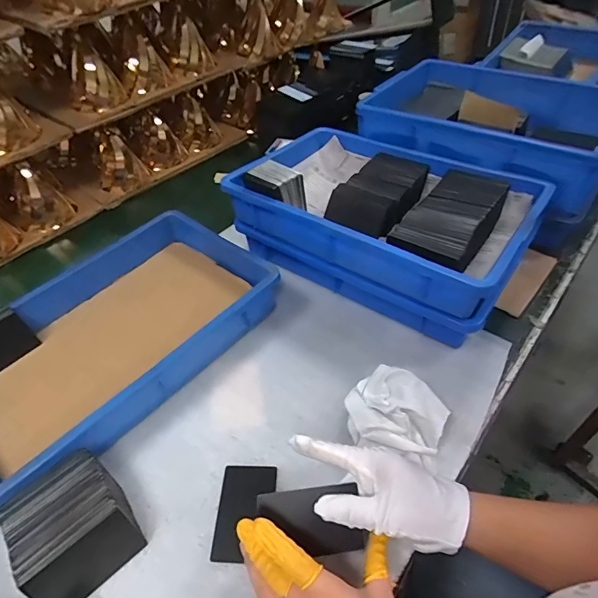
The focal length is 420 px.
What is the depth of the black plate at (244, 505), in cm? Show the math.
Opposite edges: (252, 465), (235, 563)
Physical span ≈ 9.4 cm
Span in pixels = √((252 − 235)² + (563 − 465)²) = 99 px
Depth = focal length × physical span / span in pixels = 420 × 9.4 / 99 = 39.9 cm
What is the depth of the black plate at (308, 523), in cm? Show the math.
Opposite edges: (256, 506), (356, 494)
Physical span ≈ 8.2 cm
Span in pixels = √((356 − 256)² + (506 − 494)²) = 101 px
Depth = focal length × physical span / span in pixels = 420 × 8.2 / 101 = 34.1 cm
